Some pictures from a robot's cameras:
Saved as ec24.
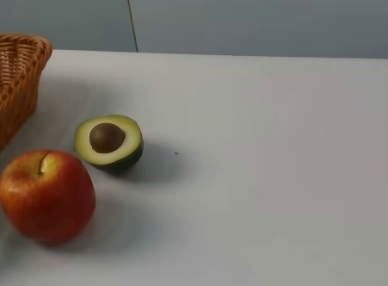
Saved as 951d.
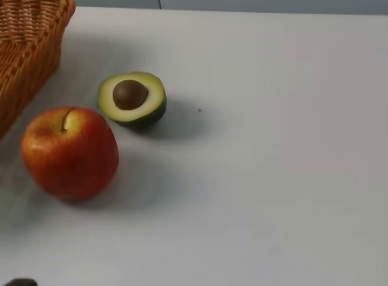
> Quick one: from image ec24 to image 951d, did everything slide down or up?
up
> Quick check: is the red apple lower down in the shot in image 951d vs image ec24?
no
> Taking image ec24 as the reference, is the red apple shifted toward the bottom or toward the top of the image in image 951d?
toward the top
